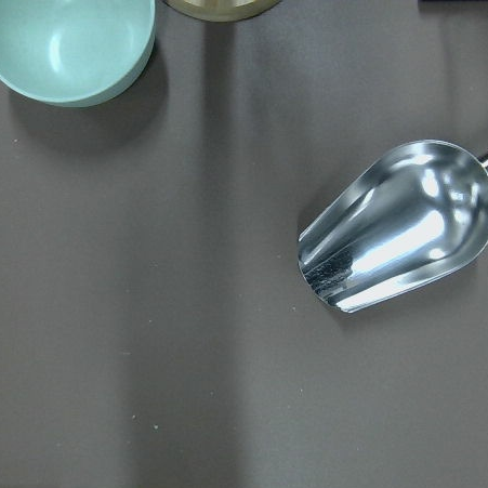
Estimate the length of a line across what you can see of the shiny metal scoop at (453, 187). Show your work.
Physical span ≈ 8.7 cm
Opposite edges: (430, 140), (484, 247)
Span in the image = sqrt((484 - 430)^2 + (247 - 140)^2) = 120 px
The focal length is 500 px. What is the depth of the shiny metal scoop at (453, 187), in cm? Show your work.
Depth = focal length * physical span / span in the image = 500 * 8.7 / 120 = 36.2 cm
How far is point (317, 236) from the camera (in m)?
0.382
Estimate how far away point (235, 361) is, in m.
0.396
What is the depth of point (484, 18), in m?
0.406
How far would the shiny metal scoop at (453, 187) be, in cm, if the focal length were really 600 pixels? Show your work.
Depth = focal length * physical span / span in the image = 600 * 8.7 / 120 = 43.5 cm
